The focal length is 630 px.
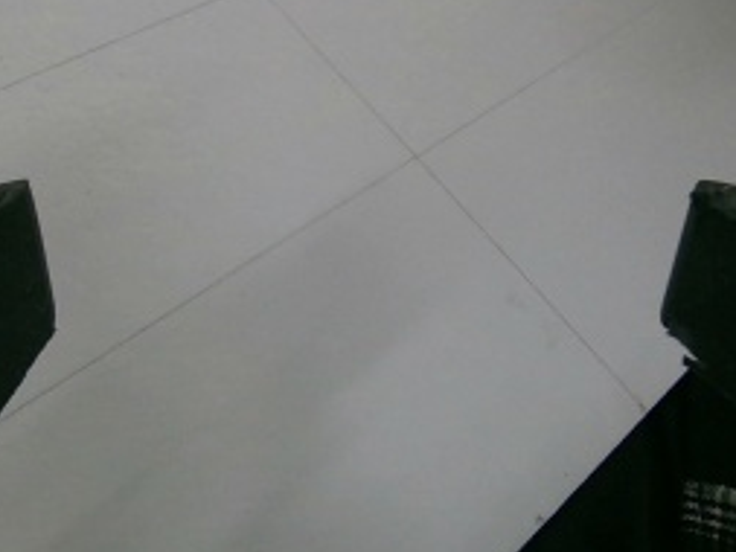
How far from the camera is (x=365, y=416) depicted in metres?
0.177

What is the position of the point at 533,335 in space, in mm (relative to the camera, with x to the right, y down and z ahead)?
(51, 18, 202)

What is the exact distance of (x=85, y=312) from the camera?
169mm

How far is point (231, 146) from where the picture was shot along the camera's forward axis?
20.2cm

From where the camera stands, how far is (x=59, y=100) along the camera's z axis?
19.3 cm

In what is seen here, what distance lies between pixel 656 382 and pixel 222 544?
14.0 centimetres

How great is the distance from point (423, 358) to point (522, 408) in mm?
32

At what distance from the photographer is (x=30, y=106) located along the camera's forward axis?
18.9 centimetres

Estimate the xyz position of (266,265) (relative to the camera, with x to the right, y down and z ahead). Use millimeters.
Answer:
(-31, -3, 188)

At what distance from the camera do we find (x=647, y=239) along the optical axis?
0.229 m

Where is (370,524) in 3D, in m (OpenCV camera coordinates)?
(0.000, 0.065, 0.166)

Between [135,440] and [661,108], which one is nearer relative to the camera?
[135,440]

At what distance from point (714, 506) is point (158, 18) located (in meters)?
0.233

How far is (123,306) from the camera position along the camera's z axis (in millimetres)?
172

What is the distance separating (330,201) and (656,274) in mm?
115

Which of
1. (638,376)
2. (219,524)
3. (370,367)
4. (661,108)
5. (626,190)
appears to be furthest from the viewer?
(661,108)

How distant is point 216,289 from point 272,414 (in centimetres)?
3.9

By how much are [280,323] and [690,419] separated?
0.129 metres

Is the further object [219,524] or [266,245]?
[266,245]

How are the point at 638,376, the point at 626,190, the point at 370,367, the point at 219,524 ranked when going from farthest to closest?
the point at 626,190
the point at 638,376
the point at 370,367
the point at 219,524

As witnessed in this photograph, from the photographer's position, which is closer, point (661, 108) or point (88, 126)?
point (88, 126)

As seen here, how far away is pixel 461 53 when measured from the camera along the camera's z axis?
0.798 ft

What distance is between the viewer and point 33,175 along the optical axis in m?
0.181
